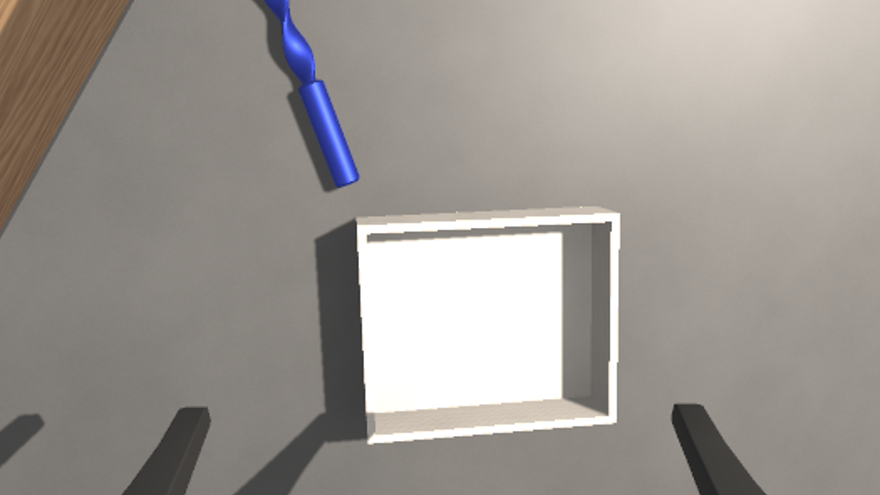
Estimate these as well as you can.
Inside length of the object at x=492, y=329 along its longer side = 83 millimeters
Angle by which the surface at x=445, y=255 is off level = 0 degrees
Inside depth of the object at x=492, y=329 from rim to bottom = 19 millimeters
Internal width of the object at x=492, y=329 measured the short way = 70 millimeters
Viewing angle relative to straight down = 13 degrees
